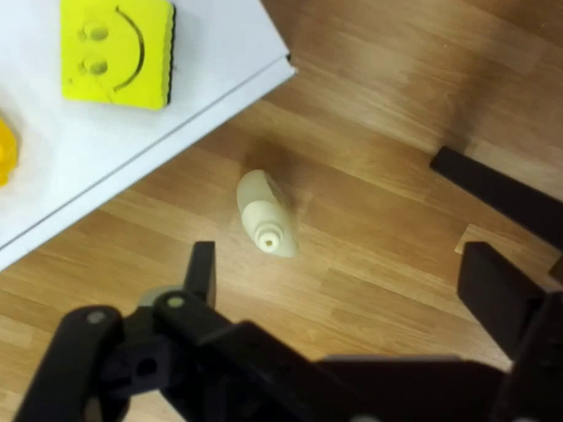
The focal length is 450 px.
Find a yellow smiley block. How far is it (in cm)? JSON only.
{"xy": [117, 26], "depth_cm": 20.8}
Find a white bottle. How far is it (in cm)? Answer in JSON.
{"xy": [265, 215], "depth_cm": 29.6}
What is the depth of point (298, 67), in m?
0.335
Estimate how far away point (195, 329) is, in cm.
10.3
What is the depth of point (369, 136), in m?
0.350
